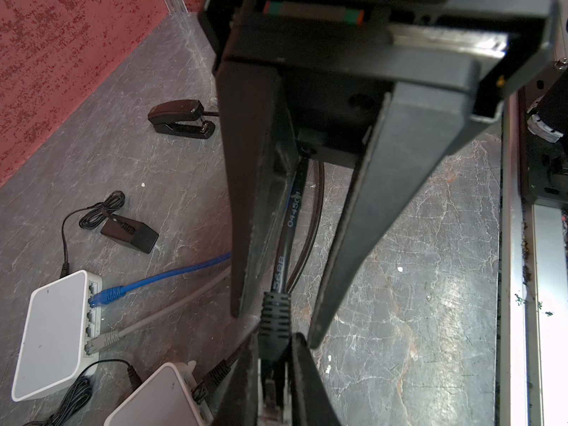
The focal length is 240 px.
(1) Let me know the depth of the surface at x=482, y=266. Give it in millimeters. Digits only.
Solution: 226
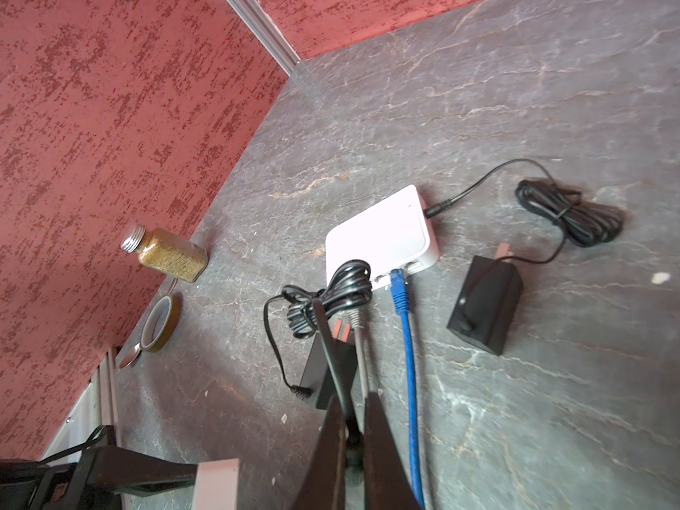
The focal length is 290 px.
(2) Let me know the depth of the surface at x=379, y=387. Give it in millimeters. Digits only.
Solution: 225
